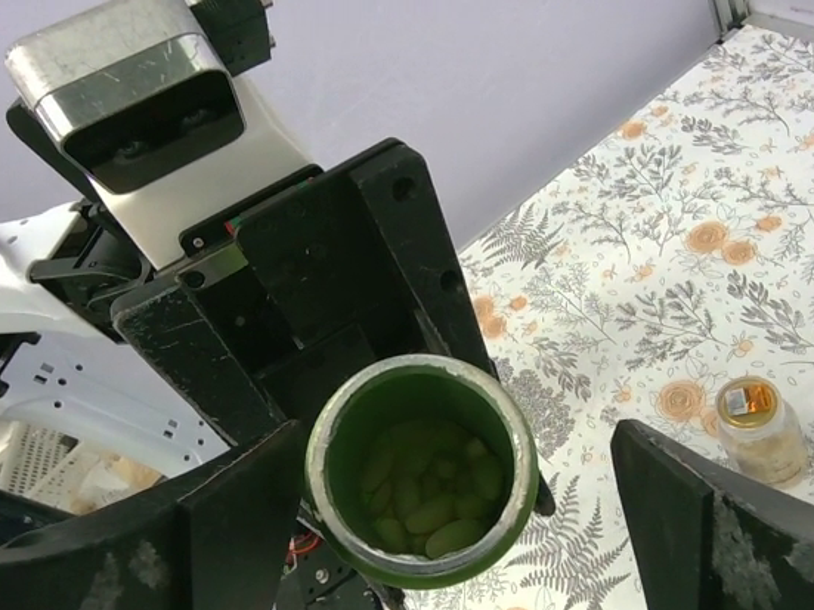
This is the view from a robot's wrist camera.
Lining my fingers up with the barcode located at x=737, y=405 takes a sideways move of 178 millimetres to the right.
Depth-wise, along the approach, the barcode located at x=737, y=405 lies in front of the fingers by 133 millimetres.
